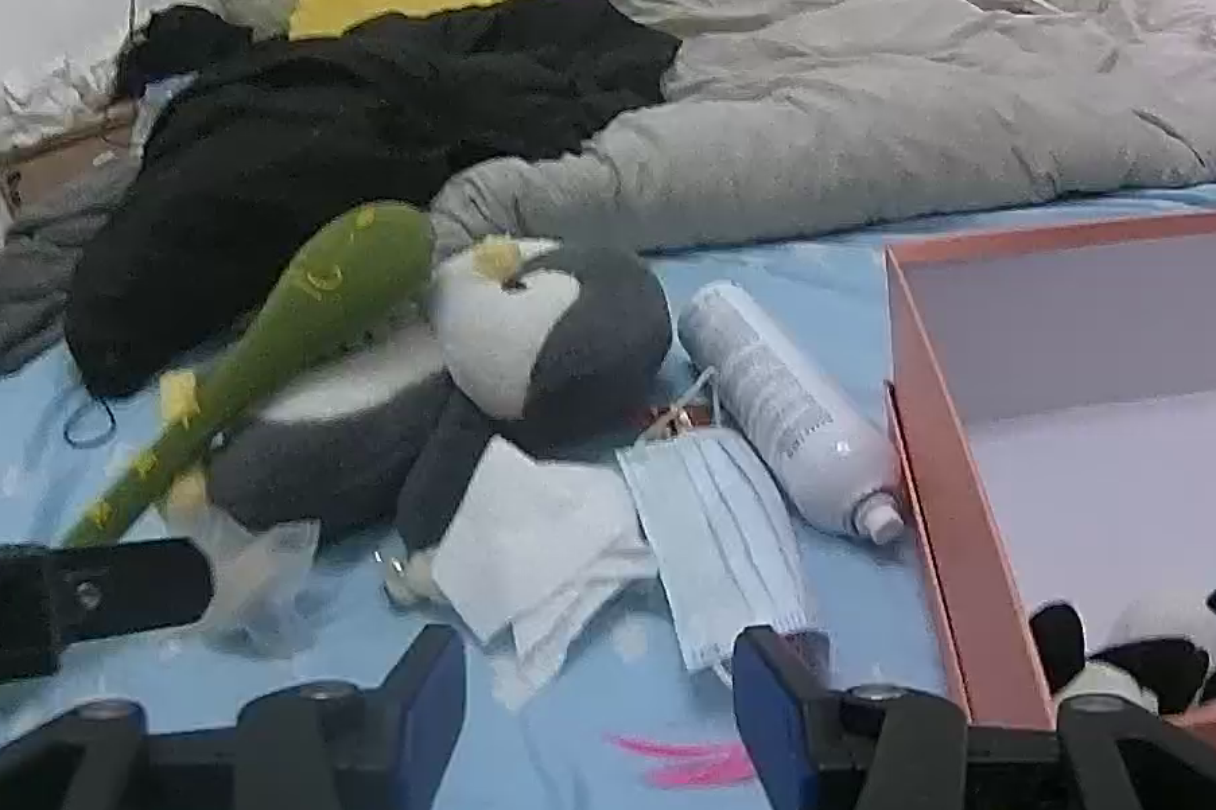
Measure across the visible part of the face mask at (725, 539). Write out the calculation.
Actual size ~ 6.8 cm
Edge pixels: (657, 562), (789, 519)
Size in pixels = sqrt((789 - 657)**2 + (562 - 519)**2) = 139 px
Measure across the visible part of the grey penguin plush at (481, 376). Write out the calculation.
Actual size ~ 28.5 cm
Edge pixels: (243, 525), (651, 271)
Size in pixels = sqrt((651 - 243)**2 + (525 - 271)**2) = 481 px
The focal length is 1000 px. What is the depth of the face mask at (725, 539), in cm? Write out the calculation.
Distance = focal length * actual size / size in pixels = 1000 * 6.8 / 139 = 48.9 cm
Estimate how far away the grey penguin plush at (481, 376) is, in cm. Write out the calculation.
Distance = focal length * actual size / size in pixels = 1000 * 28.5 / 481 = 59.3 cm
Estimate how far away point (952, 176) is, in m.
0.751
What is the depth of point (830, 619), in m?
0.457
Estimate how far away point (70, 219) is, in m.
1.143
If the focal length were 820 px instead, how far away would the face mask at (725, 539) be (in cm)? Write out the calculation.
Distance = focal length * actual size / size in pixels = 820 * 6.8 / 139 = 40.1 cm
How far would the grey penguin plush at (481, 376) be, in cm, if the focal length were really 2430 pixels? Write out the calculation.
Distance = focal length * actual size / size in pixels = 2430 * 28.5 / 481 = 144.0 cm
